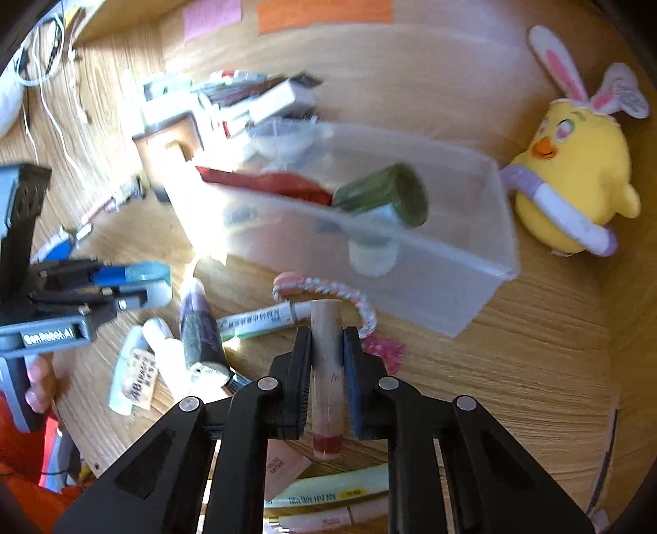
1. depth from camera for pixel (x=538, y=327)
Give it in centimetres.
14.8 cm
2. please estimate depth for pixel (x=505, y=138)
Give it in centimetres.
24.4 cm
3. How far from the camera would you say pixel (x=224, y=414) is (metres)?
0.066 m
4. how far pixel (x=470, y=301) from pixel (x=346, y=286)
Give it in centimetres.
8.1 cm
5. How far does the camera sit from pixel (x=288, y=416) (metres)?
0.066 m
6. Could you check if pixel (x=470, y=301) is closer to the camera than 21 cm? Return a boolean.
true
